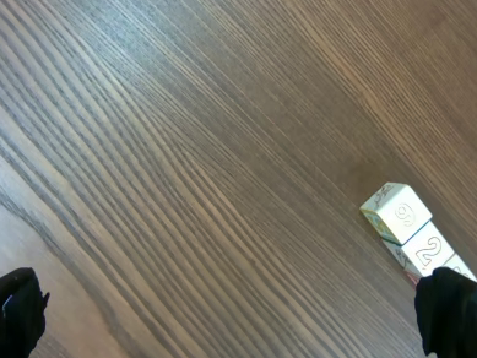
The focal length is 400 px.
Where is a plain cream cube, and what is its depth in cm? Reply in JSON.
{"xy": [395, 210], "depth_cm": 26.9}
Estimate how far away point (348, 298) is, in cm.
29.6
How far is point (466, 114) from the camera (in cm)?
31.2
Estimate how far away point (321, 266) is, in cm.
29.3
